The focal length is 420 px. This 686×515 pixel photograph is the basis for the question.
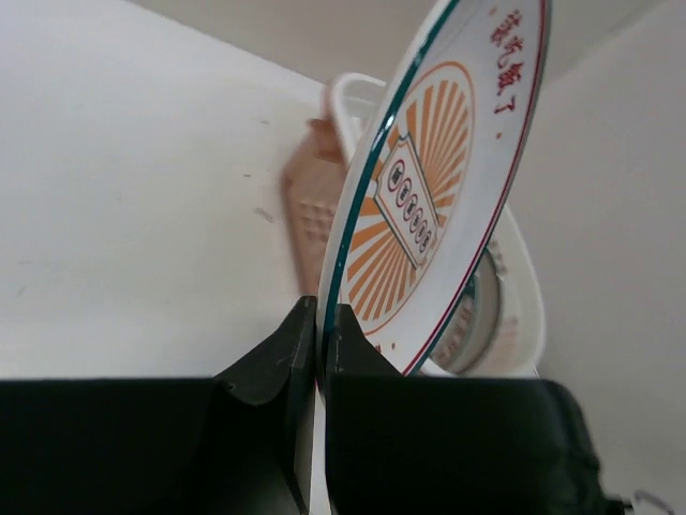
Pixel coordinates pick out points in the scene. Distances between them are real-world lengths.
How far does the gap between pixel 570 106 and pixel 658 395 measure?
57.8 cm

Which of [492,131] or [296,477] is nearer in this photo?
[296,477]

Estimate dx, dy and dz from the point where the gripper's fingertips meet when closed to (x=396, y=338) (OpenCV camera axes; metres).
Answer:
(0.034, 0.025, 0.077)

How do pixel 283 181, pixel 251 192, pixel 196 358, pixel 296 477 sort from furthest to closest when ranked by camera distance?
pixel 283 181 → pixel 251 192 → pixel 196 358 → pixel 296 477

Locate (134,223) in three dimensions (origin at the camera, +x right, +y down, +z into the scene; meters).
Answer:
(-0.214, -0.039, 0.430)

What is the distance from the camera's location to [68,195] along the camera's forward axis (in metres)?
0.400

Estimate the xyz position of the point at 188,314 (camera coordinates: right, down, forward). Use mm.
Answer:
(-158, 55, 428)

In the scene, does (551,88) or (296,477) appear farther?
(551,88)

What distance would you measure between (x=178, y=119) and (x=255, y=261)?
0.205 metres

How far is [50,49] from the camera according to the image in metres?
0.456

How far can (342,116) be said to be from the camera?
0.458 m

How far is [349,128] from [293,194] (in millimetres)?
135

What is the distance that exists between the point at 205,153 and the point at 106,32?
189mm

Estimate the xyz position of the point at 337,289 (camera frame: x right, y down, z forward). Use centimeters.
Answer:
(-0.2, 0.8, 12.3)

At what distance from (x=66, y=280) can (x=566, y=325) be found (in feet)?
2.786

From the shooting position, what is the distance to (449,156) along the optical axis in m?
0.203

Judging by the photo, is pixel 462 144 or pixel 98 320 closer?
pixel 462 144

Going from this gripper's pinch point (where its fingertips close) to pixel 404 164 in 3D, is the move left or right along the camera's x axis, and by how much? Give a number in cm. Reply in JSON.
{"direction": "right", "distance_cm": 3.0}

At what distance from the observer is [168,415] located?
0.105 feet

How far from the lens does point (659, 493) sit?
708mm

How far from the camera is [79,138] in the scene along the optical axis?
16.99 inches

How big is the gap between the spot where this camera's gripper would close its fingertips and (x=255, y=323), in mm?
341

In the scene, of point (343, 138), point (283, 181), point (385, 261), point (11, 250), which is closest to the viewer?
point (385, 261)

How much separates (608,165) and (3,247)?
93.7 centimetres

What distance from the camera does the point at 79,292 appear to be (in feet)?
1.217

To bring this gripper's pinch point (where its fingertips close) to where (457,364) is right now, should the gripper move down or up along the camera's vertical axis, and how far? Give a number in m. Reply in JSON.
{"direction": "down", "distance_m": 0.087}

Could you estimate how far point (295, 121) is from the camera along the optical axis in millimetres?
676
